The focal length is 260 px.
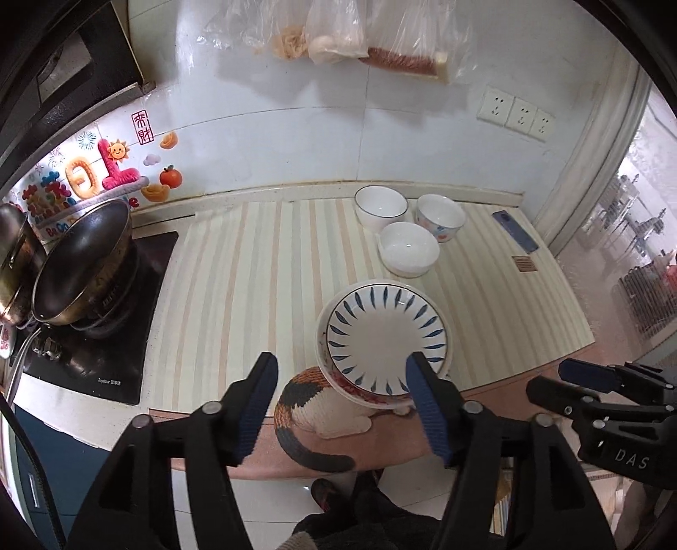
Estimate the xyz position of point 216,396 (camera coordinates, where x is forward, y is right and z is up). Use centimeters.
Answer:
(31.9, -17.9, -15.5)

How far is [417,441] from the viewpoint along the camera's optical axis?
301 mm

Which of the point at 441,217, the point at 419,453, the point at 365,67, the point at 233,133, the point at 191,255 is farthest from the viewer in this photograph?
the point at 441,217

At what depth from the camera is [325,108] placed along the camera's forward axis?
1.291 feet

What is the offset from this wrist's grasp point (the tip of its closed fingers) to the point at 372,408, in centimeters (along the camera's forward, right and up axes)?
(19.5, 4.3, -12.9)

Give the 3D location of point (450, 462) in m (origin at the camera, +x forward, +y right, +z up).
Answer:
(0.062, 0.034, -0.054)

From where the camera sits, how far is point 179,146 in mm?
390

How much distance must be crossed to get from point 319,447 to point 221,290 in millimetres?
297

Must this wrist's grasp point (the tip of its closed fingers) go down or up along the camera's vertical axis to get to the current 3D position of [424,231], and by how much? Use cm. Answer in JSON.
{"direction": "up", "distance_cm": 13.7}

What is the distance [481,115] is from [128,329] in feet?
2.689

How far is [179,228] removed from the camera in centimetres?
49.8

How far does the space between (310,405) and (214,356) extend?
0.531ft

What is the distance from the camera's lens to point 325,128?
43.0 cm

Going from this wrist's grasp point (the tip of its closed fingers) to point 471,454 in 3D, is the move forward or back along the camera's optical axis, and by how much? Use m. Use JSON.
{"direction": "back", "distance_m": 0.075}

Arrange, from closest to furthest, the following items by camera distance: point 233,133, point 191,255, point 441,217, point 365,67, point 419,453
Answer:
point 419,453 < point 365,67 < point 233,133 < point 191,255 < point 441,217

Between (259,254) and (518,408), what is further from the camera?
(259,254)

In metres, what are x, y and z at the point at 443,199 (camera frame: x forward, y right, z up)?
(0.507, 0.219, 0.191)

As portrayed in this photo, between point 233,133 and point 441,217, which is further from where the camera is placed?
point 441,217

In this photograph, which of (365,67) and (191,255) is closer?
(365,67)

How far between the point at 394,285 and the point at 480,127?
0.420 m

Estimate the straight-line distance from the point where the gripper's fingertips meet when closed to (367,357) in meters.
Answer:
0.230

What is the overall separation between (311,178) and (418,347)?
405mm

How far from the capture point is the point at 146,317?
37.0 cm

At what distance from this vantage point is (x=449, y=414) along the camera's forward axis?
0.244 feet

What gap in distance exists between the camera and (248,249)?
469 millimetres

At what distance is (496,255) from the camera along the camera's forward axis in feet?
1.660

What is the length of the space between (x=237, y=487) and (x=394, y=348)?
0.936 meters
